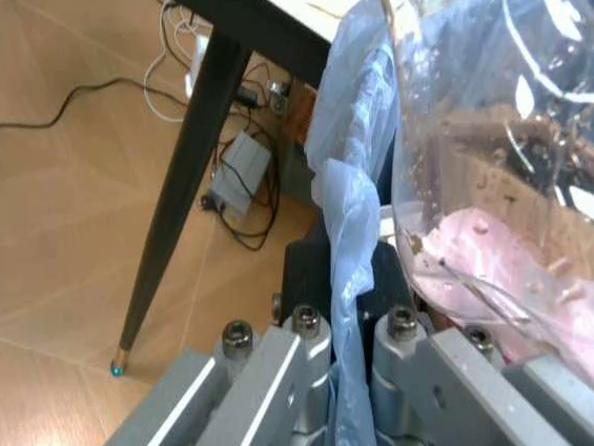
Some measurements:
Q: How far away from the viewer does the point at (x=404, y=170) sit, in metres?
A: It's about 0.134 m away.
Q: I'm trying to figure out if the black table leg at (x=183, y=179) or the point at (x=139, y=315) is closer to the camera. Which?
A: Pretty sure it's the black table leg at (x=183, y=179).
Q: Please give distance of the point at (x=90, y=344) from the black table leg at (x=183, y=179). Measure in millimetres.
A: About 519 mm.
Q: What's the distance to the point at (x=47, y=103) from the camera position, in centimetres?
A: Close to 102.2 cm.
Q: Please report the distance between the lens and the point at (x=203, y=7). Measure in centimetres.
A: Depth: 29.0 cm.
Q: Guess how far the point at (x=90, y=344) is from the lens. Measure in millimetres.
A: Roughly 794 mm from the viewpoint.
